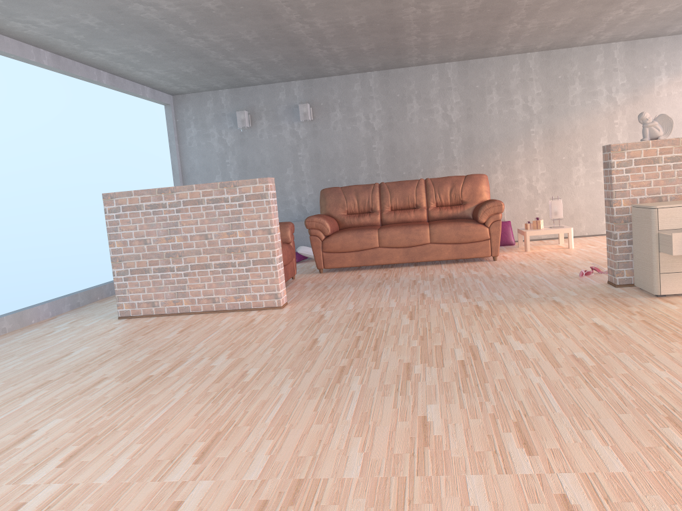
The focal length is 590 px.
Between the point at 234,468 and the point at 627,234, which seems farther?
the point at 627,234

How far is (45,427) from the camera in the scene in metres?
2.55

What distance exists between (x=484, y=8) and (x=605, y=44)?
115 inches

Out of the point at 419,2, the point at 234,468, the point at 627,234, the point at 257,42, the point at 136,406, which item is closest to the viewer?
the point at 234,468

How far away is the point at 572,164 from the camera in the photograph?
7.80 m

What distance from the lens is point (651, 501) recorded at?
157 cm

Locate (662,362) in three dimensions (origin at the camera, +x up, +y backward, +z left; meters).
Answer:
(-0.48, -2.66, -1.45)

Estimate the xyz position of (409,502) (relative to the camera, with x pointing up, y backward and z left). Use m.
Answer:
(-0.70, -1.68, -0.19)

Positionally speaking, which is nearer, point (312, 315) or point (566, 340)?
point (566, 340)

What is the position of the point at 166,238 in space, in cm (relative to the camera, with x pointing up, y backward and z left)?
(14, -483, 142)

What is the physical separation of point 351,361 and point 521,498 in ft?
5.04

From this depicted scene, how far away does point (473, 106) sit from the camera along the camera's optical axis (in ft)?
25.9

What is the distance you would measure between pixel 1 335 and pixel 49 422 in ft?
8.43

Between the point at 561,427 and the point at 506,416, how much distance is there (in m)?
0.21

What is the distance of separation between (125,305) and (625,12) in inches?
225

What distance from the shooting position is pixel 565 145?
779 cm

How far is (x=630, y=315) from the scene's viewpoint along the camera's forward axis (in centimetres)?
355

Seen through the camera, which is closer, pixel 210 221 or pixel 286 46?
pixel 210 221

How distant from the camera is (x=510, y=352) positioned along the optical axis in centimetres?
302

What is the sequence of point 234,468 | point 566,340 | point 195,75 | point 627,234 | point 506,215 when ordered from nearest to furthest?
point 234,468 → point 566,340 → point 627,234 → point 195,75 → point 506,215

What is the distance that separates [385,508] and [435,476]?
231 millimetres

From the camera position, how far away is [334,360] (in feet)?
10.3

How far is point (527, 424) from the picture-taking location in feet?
6.97
